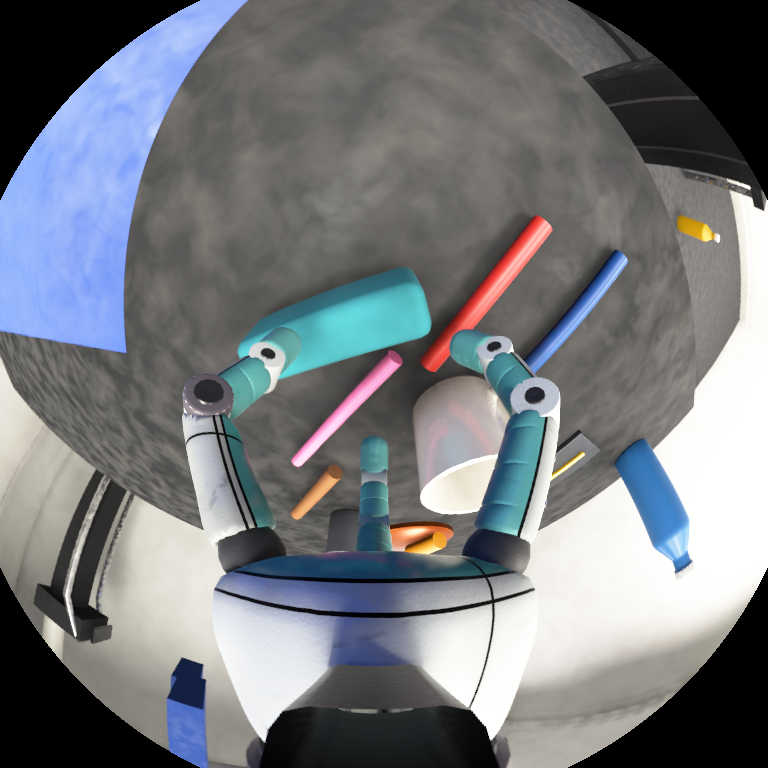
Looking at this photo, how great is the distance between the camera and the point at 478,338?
0.301 ft

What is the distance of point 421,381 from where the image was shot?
219 millimetres

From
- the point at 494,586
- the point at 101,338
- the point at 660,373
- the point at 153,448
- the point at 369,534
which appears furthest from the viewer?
the point at 153,448

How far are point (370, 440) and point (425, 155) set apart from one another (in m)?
0.175

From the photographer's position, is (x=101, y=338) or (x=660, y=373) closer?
(x=101, y=338)

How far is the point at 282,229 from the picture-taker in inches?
5.43

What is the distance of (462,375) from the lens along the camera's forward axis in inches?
8.52

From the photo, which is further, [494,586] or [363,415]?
[363,415]

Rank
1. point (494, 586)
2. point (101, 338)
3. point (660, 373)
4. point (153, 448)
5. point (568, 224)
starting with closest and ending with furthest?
point (494, 586), point (568, 224), point (101, 338), point (660, 373), point (153, 448)

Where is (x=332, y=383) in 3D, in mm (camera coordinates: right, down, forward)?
(-44, 0, 219)

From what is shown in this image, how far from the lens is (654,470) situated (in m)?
0.260

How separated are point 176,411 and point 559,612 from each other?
3790mm

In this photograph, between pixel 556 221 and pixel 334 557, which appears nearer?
pixel 334 557

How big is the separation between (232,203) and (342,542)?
1.353 feet

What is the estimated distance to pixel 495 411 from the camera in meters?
0.178

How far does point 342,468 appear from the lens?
0.301 meters

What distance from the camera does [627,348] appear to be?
196 millimetres

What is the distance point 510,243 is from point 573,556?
353.3 centimetres

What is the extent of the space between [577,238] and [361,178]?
164 millimetres

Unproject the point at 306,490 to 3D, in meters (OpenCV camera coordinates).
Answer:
(-0.113, 0.155, 0.340)

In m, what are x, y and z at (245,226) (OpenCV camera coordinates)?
(-0.094, -0.106, 0.133)

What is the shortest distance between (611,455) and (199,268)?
0.650 metres

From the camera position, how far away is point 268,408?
23.6 centimetres
